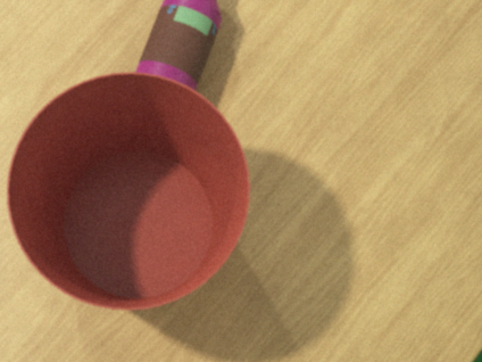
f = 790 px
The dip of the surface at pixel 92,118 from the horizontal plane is 83°.
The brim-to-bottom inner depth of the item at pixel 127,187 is 14.4cm.
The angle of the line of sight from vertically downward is 14°.
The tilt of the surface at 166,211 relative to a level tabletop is 0°.
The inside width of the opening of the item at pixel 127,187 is 16.8cm.
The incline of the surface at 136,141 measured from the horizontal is 81°.
